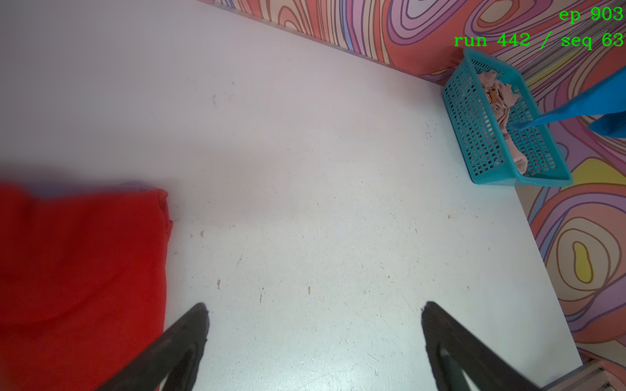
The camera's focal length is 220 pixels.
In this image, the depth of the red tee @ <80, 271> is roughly 18.7cm.
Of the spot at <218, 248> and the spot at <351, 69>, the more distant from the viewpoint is the spot at <351, 69>.
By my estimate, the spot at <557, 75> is 61.9cm from the camera.
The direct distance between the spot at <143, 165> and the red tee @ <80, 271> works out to 14.0cm.
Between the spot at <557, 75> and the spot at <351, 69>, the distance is 61.1cm.
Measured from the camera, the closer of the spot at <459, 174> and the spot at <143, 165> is the spot at <143, 165>.
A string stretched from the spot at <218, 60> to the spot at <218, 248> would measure 30.5cm.
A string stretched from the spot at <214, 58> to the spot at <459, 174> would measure 58.8cm.
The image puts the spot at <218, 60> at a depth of 38.5cm.
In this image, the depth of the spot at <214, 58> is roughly 38.2cm.
